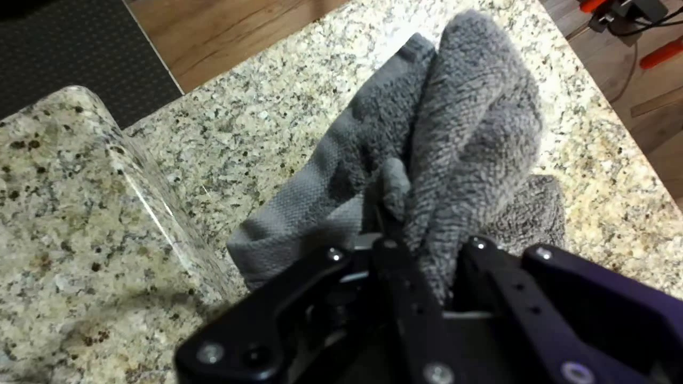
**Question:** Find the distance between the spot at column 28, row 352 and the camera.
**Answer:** Around 275 millimeters.

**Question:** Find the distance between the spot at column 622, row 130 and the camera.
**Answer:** Around 461 millimeters.

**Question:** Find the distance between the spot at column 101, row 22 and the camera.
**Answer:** Around 1263 millimeters.

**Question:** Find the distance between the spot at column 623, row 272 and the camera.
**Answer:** Around 446 millimeters.

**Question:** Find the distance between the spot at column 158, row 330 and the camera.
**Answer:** Around 285 millimeters.

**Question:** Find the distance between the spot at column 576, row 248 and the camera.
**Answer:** Around 443 millimeters.

